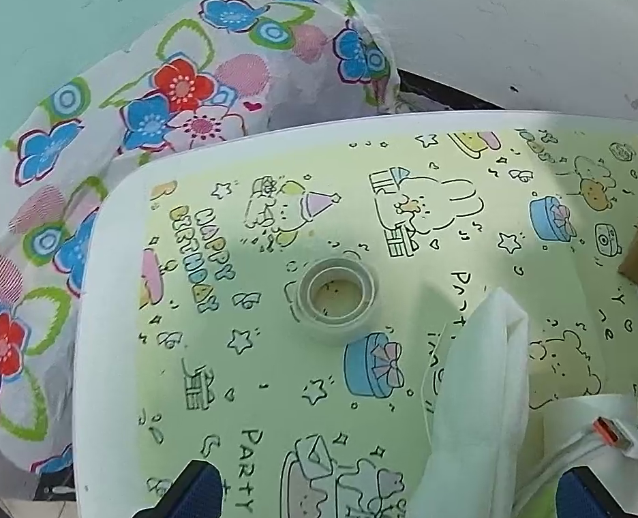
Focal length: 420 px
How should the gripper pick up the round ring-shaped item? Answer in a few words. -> Grip its outer sides gently.
Compute the depth of the party-print table at 247,429 in camera coordinates. [cm] -> 19.8cm
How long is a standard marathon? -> A standard marathon is 42.195 kilometres long.
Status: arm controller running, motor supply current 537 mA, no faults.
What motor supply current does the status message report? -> The reported motor supply current is 537 mA.
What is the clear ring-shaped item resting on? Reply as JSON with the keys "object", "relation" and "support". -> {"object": "clear ring-shaped item", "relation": "on", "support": "table with a printed top"}
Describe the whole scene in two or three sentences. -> A table with white edges and a pale yellow-green top printed with cartoon animals, gifts and stars fills most of the view. A clear ring-shaped item sits on it, with a folded white item towards the right. Behind the table, at the upper left, is white material with red and blue flowers.
